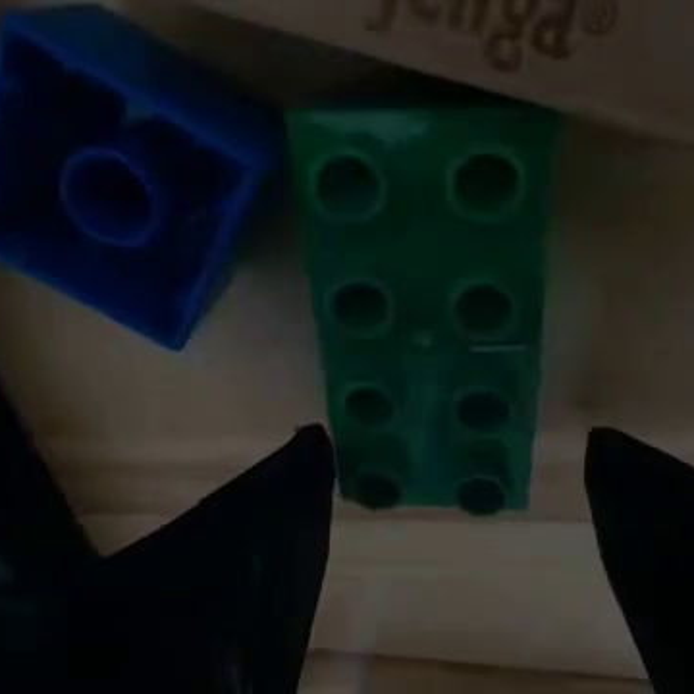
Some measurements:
If the robot pushed the small blue brick @ (126,162) sideways toward the green brick @ (421,180), would it push to the right or left, as seen by the camera? Answer: right
In pixel coordinates, is x of the green brick @ (421,180) minus x of the small blue brick @ (126,162) positive or negative? Answer: positive
